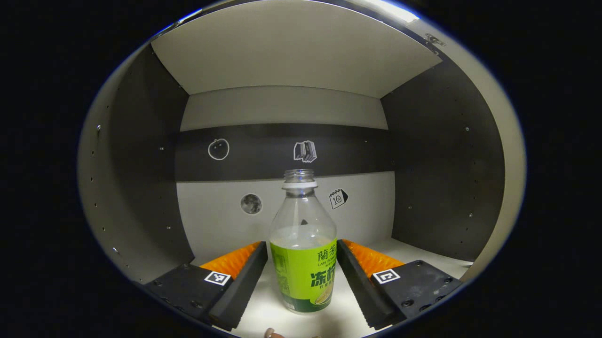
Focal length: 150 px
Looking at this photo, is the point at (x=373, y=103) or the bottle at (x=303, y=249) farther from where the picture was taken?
the point at (x=373, y=103)
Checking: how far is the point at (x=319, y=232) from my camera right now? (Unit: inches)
around 4.4 inches
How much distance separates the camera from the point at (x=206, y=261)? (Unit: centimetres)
around 22.8 centimetres
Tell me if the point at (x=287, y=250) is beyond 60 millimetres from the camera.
yes
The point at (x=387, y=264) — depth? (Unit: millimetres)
around 81 millimetres
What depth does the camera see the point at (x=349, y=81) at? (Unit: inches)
around 10.9 inches
